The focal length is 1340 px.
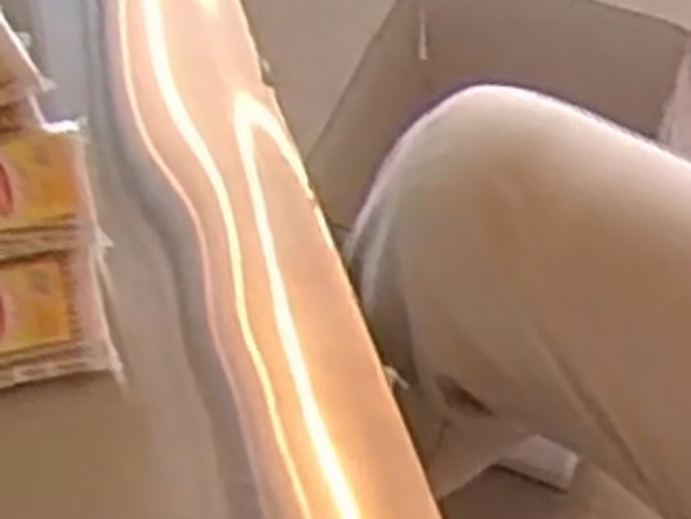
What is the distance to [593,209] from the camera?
54.6cm

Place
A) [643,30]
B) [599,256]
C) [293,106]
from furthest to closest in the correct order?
[293,106]
[643,30]
[599,256]

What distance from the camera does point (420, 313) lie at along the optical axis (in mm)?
592

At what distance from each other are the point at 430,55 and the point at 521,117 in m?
0.434

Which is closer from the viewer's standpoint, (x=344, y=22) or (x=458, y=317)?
(x=458, y=317)

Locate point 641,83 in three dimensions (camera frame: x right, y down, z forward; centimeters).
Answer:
(21.4, -12.8, 95.6)

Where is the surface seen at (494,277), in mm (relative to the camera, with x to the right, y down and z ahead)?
(63, 8, 569)

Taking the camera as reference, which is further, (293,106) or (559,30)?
(293,106)

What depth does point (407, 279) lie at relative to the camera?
1.944 ft

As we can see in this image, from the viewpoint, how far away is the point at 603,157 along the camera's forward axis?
1.825ft

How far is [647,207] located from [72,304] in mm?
238

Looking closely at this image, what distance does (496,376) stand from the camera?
22.78 inches

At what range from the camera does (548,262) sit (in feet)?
1.823

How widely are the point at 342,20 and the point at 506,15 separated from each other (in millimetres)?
332

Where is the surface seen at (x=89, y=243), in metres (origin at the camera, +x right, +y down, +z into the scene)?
(-0.105, -0.006, 0.565)

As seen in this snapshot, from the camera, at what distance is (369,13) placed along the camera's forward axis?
1290 mm

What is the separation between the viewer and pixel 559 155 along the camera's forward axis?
559mm

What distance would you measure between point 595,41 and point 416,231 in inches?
16.42

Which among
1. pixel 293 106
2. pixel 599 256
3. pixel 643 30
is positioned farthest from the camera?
pixel 293 106

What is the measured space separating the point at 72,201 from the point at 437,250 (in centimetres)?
15.4

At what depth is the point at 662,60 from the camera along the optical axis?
0.942 meters

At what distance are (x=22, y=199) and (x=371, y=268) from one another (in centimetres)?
15.7
